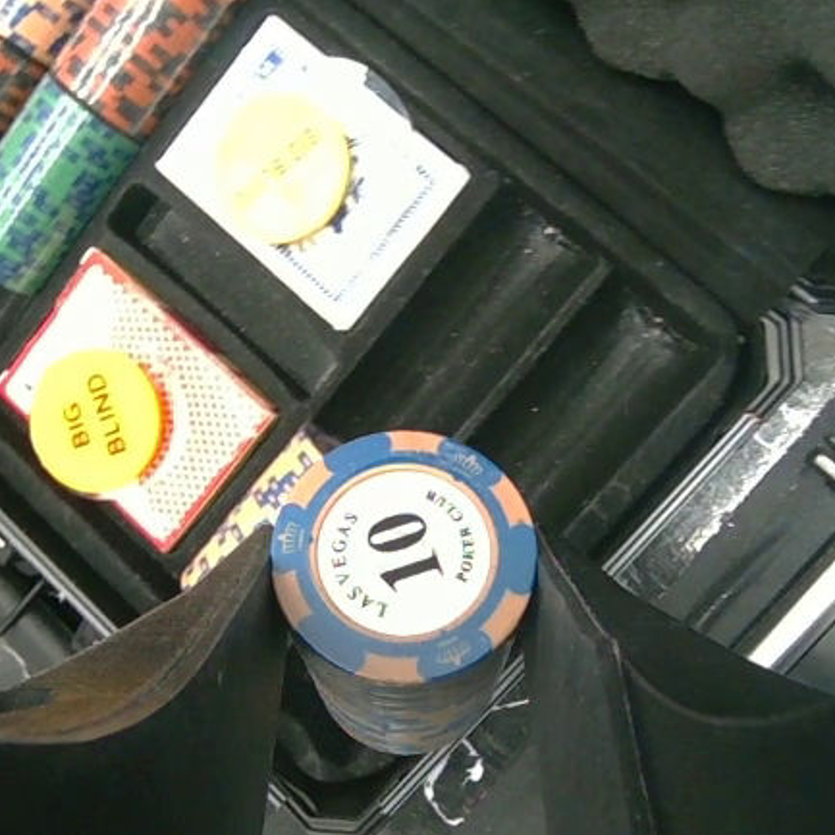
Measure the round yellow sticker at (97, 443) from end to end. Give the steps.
True size ≈ 4.8 cm
Endpoints: (97, 351), (97, 494)
Size in the image = 494 − 351 = 143 px
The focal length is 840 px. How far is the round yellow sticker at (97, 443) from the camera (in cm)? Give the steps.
Depth = focal length × true size ÷ size in the image = 840 × 4.8 ÷ 143 = 28.2 cm
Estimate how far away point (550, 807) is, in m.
0.119
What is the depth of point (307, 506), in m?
0.130
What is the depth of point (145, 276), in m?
0.300
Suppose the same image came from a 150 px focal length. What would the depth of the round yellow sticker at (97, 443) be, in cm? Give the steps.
Depth = focal length × true size ÷ size in the image = 150 × 4.8 ÷ 143 = 5.0 cm
